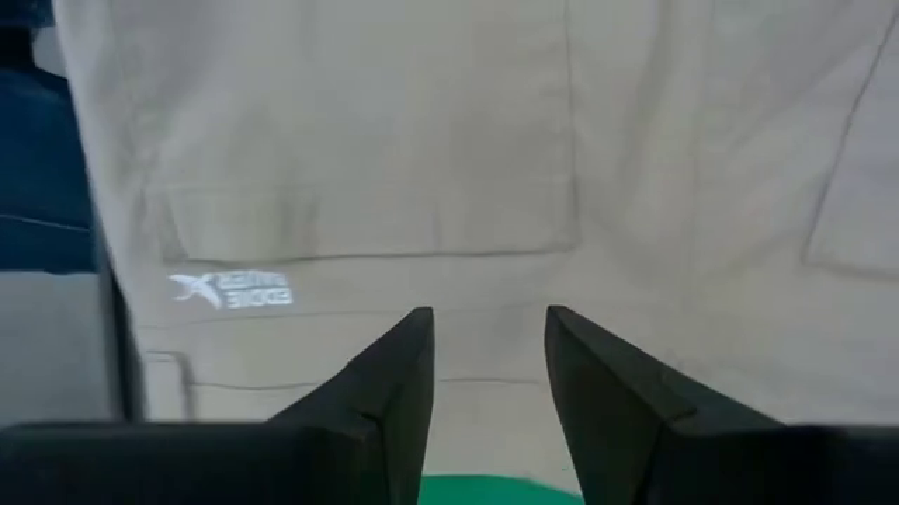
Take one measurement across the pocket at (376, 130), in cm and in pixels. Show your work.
Actual size ≈ 14.8 cm
Endpoints: (136, 130), (569, 130)
Size in pixels = 569 − 136 = 433 px
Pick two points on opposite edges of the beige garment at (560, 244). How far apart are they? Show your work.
Actual size ≈ 25.4 cm
Endpoints: (111, 244), (805, 244)
Size in pixels = 805 − 111 = 694 px
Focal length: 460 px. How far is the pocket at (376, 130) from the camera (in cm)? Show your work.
Depth = focal length × actual size ÷ size in pixels = 460 × 14.8 ÷ 433 = 15.7 cm
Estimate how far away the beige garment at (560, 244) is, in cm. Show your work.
Depth = focal length × actual size ÷ size in pixels = 460 × 25.4 ÷ 694 = 16.8 cm
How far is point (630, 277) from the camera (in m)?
0.172
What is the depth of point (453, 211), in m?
0.167
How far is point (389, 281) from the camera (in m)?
0.173
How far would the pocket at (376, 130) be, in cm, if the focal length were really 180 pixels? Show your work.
Depth = focal length × actual size ÷ size in pixels = 180 × 14.8 ÷ 433 = 6.2 cm
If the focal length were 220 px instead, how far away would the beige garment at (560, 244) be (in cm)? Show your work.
Depth = focal length × actual size ÷ size in pixels = 220 × 25.4 ÷ 694 = 8.1 cm
